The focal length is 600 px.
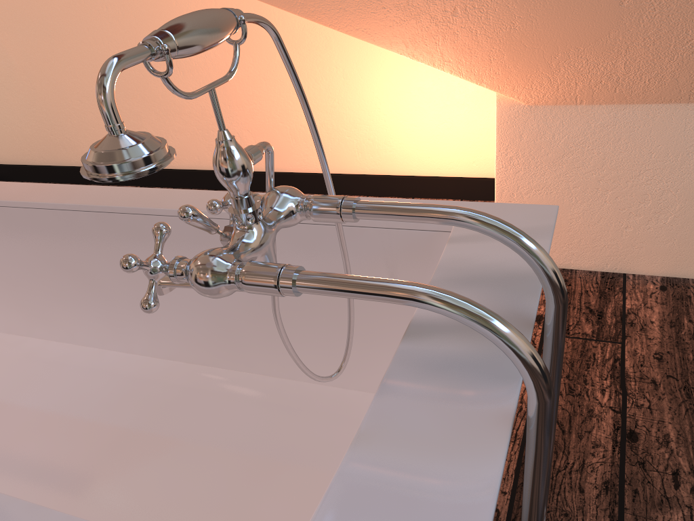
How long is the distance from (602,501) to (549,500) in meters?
0.11

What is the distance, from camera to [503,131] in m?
1.80

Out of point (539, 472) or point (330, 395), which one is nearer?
point (539, 472)

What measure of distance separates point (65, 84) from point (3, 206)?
201 centimetres

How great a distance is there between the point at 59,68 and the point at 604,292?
2.68m

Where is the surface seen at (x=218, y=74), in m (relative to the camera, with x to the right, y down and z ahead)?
(-0.57, -0.93, 2.65)

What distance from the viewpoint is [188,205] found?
1.91ft

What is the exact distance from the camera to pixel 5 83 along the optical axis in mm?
3120

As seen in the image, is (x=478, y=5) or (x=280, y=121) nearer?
(x=478, y=5)

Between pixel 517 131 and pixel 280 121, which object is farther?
pixel 280 121

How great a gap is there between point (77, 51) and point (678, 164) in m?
2.61

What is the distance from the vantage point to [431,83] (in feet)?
7.71

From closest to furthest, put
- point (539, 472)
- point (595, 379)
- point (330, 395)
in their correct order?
point (539, 472) → point (330, 395) → point (595, 379)

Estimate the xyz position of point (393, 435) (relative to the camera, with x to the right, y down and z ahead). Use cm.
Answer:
(4, 14, 58)

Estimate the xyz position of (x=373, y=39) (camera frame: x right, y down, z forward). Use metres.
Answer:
(0.07, -0.65, 1.60)

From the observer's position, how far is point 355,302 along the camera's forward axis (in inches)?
43.0

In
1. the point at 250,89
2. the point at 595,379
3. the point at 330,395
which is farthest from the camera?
the point at 250,89

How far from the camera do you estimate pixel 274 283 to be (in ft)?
1.78

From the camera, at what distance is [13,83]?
3096 millimetres

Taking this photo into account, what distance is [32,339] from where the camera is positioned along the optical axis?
4.88ft

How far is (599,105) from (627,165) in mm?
199

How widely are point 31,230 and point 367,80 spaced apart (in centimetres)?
154

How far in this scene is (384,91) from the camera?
2432 mm
